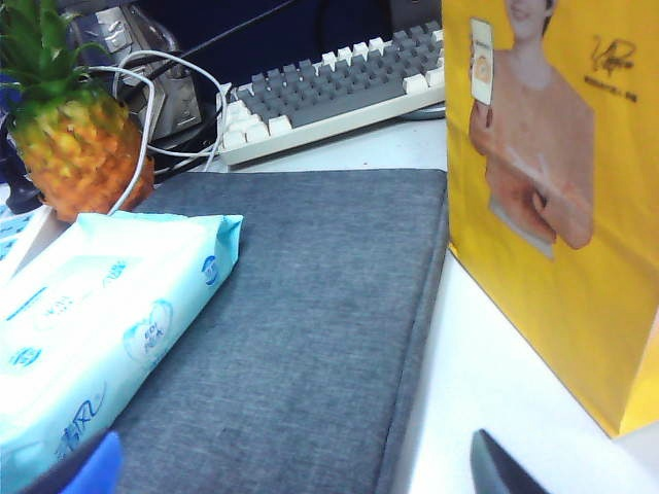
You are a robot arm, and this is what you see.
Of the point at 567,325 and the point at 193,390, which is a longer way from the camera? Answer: That would be the point at 193,390.
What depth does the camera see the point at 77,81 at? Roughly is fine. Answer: Roughly 39 centimeters.
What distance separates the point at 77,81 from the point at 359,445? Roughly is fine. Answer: Around 37 centimeters.
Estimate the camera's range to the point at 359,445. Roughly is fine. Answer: It's about 20 centimeters away.
